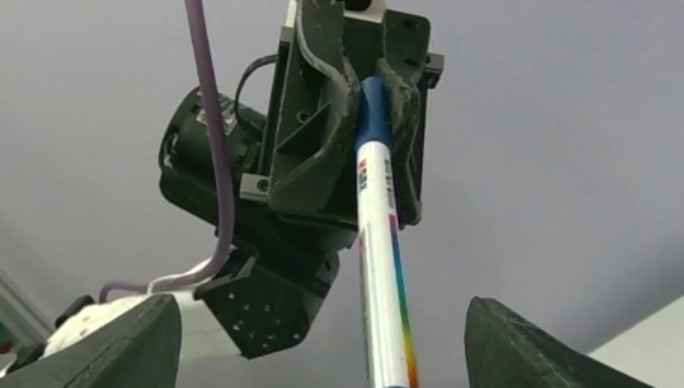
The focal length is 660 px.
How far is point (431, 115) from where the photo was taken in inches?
29.26

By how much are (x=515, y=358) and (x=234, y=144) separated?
0.917 feet

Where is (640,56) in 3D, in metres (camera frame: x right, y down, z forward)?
(0.329, -0.151, 0.731)

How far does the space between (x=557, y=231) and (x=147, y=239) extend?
19.28 inches

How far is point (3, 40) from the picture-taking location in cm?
70.7

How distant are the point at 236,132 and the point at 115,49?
409 mm

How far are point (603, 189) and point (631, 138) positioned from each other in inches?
2.60

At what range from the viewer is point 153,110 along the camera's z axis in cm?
72.9

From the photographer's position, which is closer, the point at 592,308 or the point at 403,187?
the point at 403,187

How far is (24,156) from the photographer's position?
2.434 feet

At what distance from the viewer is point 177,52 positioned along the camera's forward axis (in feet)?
2.343

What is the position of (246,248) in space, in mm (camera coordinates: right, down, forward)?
(-57, 33, 395)

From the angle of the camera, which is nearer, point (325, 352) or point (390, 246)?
point (390, 246)

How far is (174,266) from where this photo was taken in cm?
78.4

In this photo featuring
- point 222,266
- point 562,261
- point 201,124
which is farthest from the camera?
point 562,261

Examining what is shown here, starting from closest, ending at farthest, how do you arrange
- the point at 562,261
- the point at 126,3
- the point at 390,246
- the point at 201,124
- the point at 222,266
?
the point at 390,246, the point at 201,124, the point at 222,266, the point at 126,3, the point at 562,261

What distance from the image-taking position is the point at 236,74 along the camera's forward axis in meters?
0.720

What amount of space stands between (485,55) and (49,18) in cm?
47.1

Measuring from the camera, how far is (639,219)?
78.4 cm

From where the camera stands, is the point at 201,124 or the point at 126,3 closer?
the point at 201,124

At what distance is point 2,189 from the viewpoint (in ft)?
2.471

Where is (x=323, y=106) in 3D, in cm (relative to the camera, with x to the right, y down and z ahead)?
(-0.7, -3.5, 26.6)

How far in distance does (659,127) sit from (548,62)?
0.501 feet
